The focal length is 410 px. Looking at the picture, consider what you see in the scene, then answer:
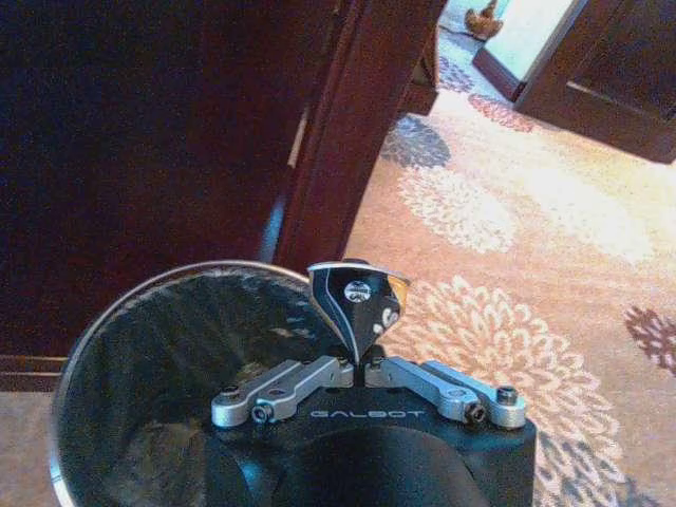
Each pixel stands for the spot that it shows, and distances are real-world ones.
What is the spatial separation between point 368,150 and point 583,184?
137.5 centimetres

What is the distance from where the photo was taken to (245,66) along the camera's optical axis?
2.131ft

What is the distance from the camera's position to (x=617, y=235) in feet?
4.074

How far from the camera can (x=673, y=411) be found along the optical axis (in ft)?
2.541

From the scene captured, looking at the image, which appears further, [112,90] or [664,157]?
[664,157]

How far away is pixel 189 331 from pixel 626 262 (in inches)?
47.88

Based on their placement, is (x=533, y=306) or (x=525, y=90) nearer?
(x=533, y=306)

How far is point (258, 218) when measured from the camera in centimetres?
67.5

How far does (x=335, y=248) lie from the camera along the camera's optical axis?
1.399 ft

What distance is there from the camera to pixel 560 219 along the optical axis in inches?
46.88

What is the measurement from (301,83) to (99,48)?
1.009 ft

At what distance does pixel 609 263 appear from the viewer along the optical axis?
3.620 ft

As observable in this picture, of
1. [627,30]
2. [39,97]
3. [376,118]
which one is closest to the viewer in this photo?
[376,118]

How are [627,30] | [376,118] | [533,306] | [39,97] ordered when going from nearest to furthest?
1. [376,118]
2. [39,97]
3. [533,306]
4. [627,30]

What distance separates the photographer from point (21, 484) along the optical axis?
0.408m

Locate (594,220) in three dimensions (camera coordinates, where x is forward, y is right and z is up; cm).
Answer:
(125.9, 80.5, 11.1)

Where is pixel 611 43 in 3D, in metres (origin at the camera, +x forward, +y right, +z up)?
(1.582, 1.079, 0.822)

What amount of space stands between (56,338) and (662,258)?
151.5 cm

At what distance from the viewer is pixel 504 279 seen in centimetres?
89.9

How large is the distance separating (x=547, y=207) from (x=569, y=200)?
15.1 cm

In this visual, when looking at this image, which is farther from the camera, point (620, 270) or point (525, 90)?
point (525, 90)

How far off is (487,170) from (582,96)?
838 mm

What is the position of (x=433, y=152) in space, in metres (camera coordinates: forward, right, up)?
(1.237, 0.304, 0.311)
